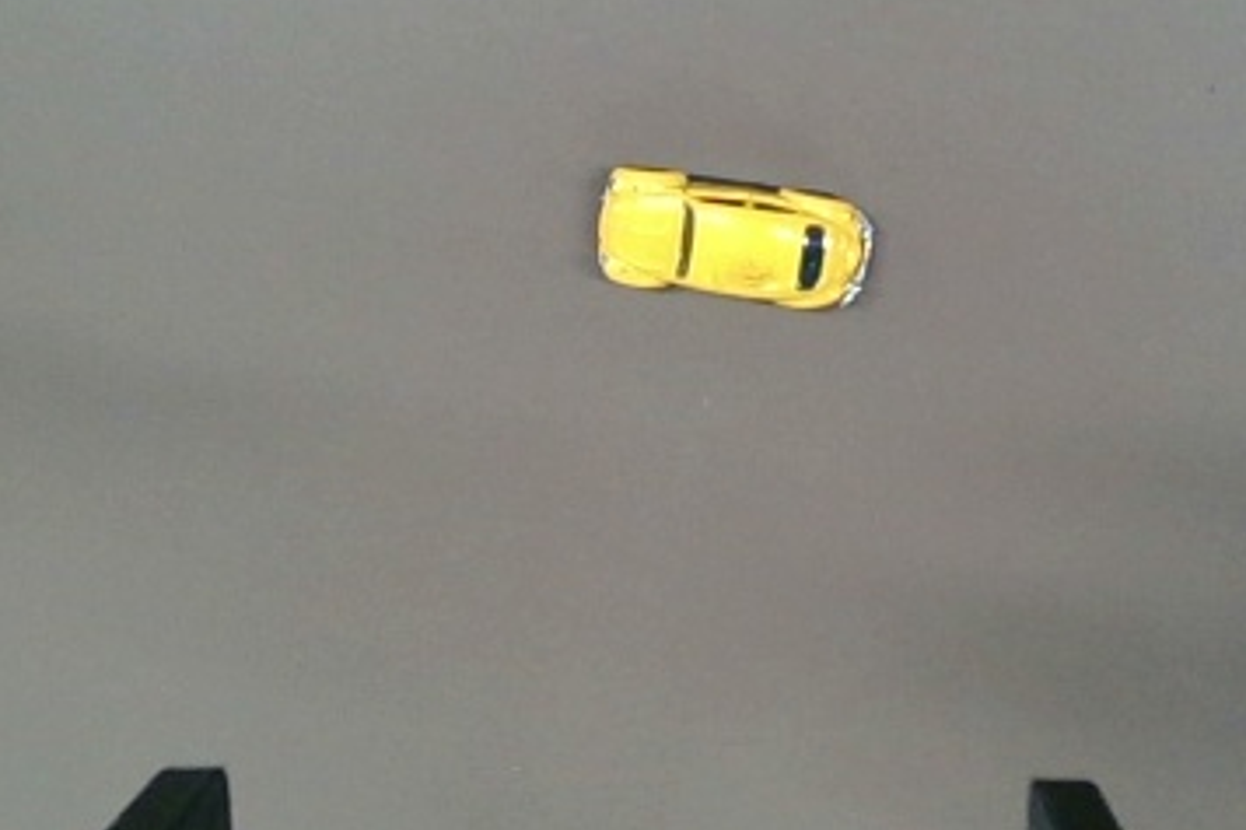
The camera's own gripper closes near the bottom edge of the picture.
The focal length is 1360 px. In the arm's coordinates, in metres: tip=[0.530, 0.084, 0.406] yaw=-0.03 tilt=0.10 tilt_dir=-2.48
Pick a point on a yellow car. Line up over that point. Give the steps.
Yellow car: at (778, 246)
Going straight down, the gripper lands at: (768, 292)
Gap right in the image ≈ 0.004 m
Gap up in the image ≈ 0.019 m
Image right, in the arm's axes = (cos(yaw), sin(yaw)) = (cos(-0.03), sin(-0.03)) = (1.000, -0.030)
Image up, in the arm's axes = (-sin(yaw), cos(yaw)) = (0.030, 1.000)
Move = gap right × image right + gap up × image up = 0.004 × (1.000, -0.030) + 0.019 × (0.030, 1.000) = (0.005, 0.019) m
New position = tip + move = (0.530, 0.084) + (0.005, 0.019) = (0.535, 0.103) m
Length of the move = √(0.005² + 0.019²) = 0.01965 m
Lined up before moving (within 0.02 m)? 0.01965 < 0.02, so yes
